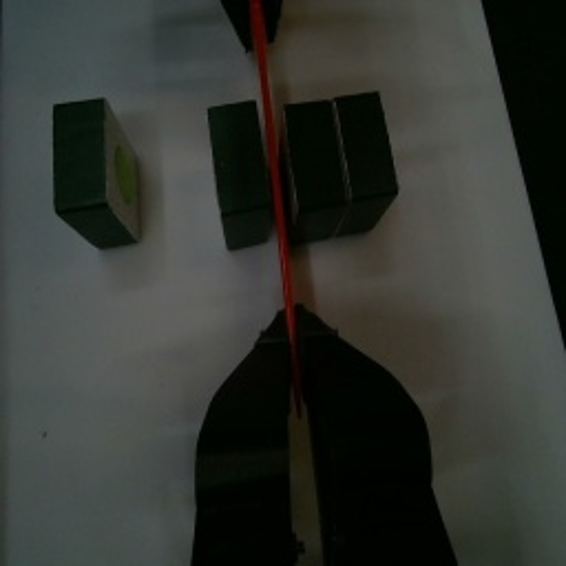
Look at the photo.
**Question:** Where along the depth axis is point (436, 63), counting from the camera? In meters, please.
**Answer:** 0.164

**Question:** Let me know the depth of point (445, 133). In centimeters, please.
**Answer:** 15.9

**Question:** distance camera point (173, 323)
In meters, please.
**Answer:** 0.143

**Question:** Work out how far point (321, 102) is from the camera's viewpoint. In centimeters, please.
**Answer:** 12.2

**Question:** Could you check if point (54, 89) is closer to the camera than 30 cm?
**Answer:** Yes

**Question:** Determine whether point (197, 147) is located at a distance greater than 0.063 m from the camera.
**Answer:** Yes

